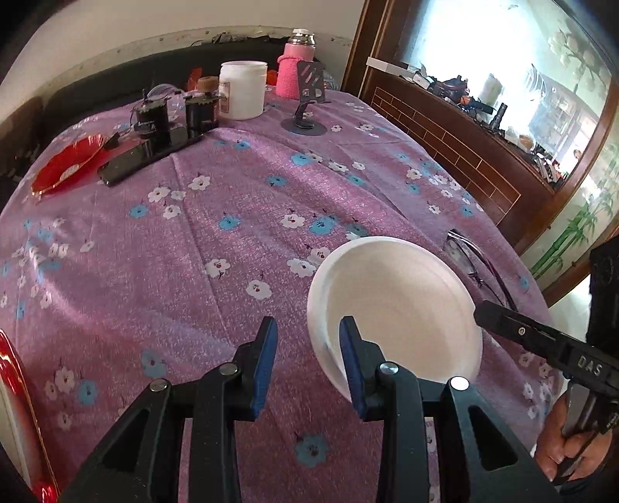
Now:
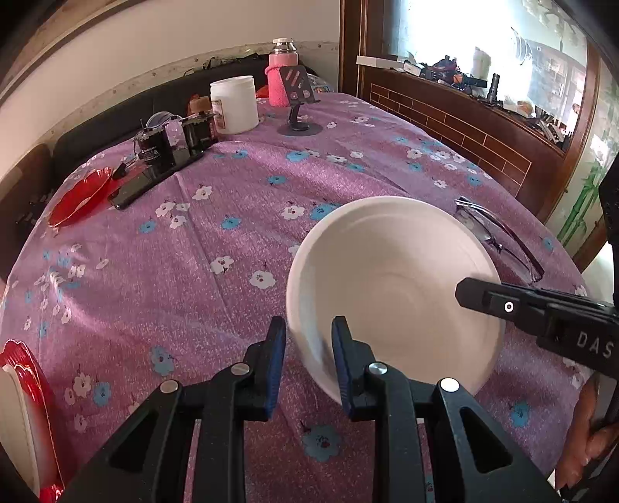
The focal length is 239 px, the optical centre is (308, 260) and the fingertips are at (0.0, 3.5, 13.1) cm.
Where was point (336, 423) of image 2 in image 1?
[325, 434]
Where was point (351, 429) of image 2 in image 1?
[338, 439]
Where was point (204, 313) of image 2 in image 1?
[198, 319]
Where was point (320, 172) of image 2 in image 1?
[323, 181]
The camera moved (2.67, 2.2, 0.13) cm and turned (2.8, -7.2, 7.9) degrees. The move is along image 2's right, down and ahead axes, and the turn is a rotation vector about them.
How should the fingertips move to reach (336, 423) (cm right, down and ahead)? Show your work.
Same point in image 1: (325, 434)
Lens distortion: too large to triangulate
Estimated depth ≈ 12.3 cm
Right of the camera ≈ 1.7 cm
Down from the camera ≈ 10.2 cm
Offset = (right, down, depth) − fingertips = (1.7, 10.2, 12.3) − (0.0, 3.5, 13.1) = (1.7, 6.7, -0.8) cm
Between the fingers? no
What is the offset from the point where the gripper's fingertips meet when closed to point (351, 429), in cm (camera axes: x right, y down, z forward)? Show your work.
Same point in image 1: (338, 439)
Lens distortion: too large to triangulate
Estimated depth ≈ 12.0 cm
Right of the camera ≈ 2.7 cm
Down from the camera ≈ 10.6 cm
Offset = (right, down, depth) − fingertips = (2.7, 10.6, 12.0) − (0.0, 3.5, 13.1) = (2.7, 7.1, -1.1) cm
Between the fingers? no
